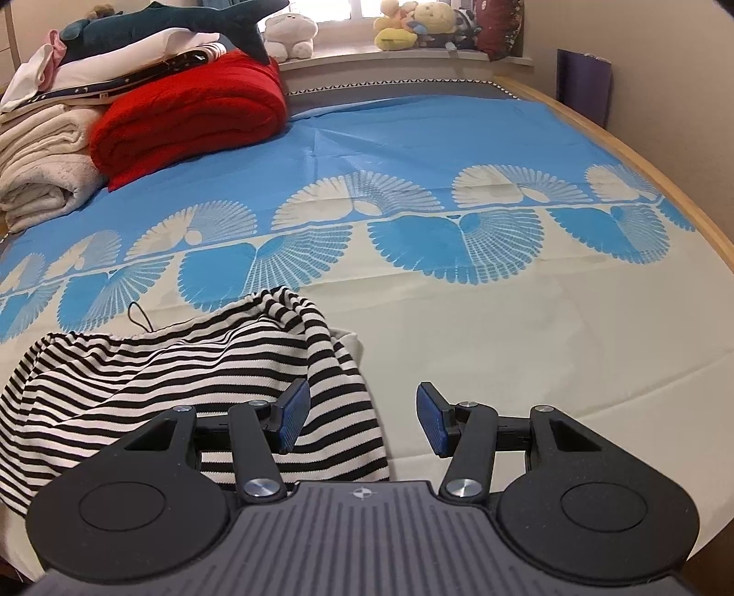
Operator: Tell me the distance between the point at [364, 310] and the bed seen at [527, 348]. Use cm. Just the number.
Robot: 18.5
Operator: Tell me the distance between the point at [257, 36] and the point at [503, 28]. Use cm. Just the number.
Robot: 91.9
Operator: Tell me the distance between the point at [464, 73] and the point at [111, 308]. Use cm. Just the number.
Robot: 139.2
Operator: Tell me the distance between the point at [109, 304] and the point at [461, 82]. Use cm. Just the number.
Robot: 134.4
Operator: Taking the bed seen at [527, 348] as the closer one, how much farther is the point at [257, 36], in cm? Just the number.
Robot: 41.4
